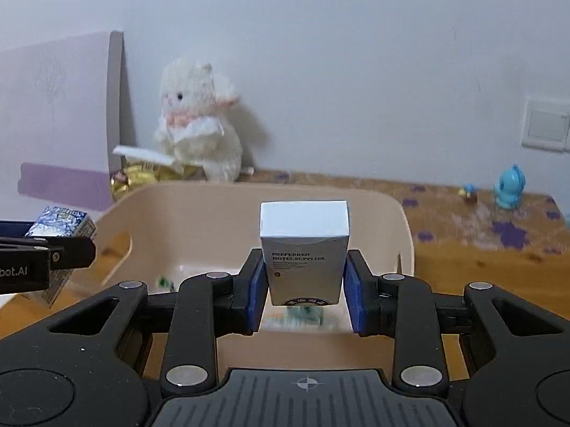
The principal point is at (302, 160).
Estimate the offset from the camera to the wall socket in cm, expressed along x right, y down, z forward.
(46.1, -7.8, 60.4)
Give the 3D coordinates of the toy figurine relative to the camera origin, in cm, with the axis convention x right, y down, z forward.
(33.6, 2.8, 59.8)
